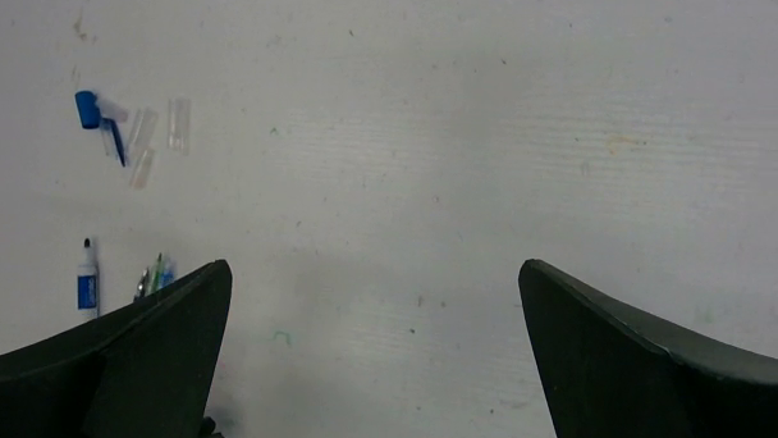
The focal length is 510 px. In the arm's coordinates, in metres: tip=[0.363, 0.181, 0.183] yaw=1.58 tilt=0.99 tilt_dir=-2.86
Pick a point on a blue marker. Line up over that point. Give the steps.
Blue marker: pixel (88, 269)
Spot straight below the gripper: (485, 232)
Gap right in the image: about -0.330 m
Gap up in the image: about -0.035 m
Image right, in the arm's axes = (cos(yaw), sin(yaw)) = (cos(1.58), sin(1.58)) = (-0.009, 1.000)
Image up, in the arm's axes = (-sin(yaw), cos(yaw)) = (-1.000, -0.009)
Move = gap right * image right + gap up * image up = -0.330 * (-0.009, 1.000) + (-0.035) * (-1.000, -0.009) = (0.038, -0.330) m
Goal = tip + move = (0.363, 0.181) + (0.038, -0.330) = (0.401, -0.149) m
Length of the move = sqrt(0.038^2 + (-0.330)^2) = 0.332 m
Already lined up (within 0.02 m)? 0.332 >= 0.02, so no
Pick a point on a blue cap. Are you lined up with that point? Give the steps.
Blue cap: pixel (85, 97)
Spot straight below the gripper: (485, 232)
Gap right in the image: about -0.336 m
Gap up in the image: about 0.111 m
Image right, in the arm's axes = (cos(yaw), sin(yaw)) = (cos(1.58), sin(1.58)) = (-0.009, 1.000)
Image up, in the arm's axes = (-sin(yaw), cos(yaw)) = (-1.000, -0.009)
Move = gap right * image right + gap up * image up = -0.336 * (-0.009, 1.000) + 0.111 * (-1.000, -0.009) = (-0.108, -0.337) m
Goal = tip + move = (0.363, 0.181) + (-0.108, -0.337) = (0.255, -0.156) m
Length of the move = sqrt((-0.108)^2 + (-0.337)^2) = 0.354 m
Lined up (within 0.02 m)? 0.354 >= 0.02, so no
